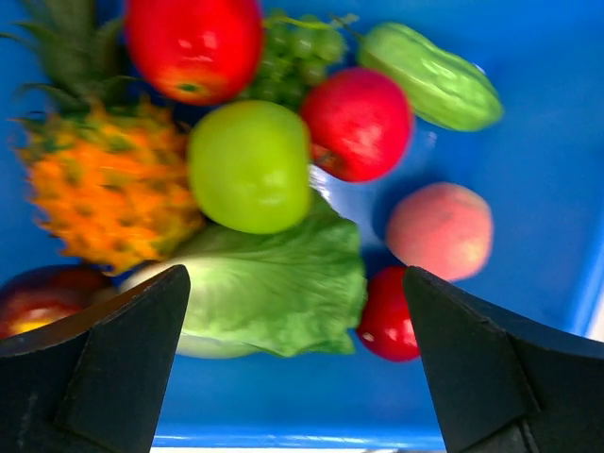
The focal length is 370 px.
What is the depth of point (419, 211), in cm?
27.8
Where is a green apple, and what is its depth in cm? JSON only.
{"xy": [250, 145], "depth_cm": 19.8}
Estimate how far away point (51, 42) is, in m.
0.188
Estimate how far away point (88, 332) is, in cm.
8.1
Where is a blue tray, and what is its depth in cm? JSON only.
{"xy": [535, 165], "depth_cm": 26.9}
